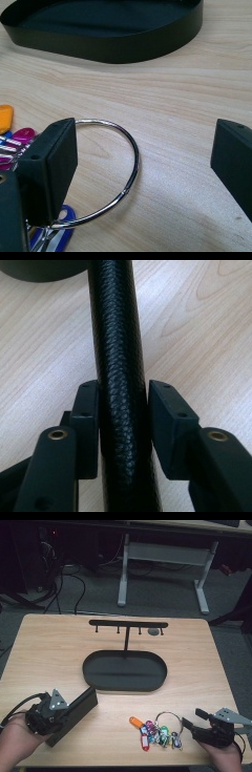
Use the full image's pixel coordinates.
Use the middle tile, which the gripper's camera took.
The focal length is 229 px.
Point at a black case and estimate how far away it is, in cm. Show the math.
Pixel: (118, 365)
Edge pixels: (100, 388), (144, 384)
Span in pixels = √((144 - 100)² + (388 - 384)²) = 44 px
Actual span ≈ 1.9 cm
Distance from the camera = focal length × actual span / span in pixels = 229 × 1.9 / 44 = 9.9 cm
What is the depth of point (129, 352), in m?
0.10
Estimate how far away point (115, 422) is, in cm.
9.3
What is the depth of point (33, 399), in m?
0.19
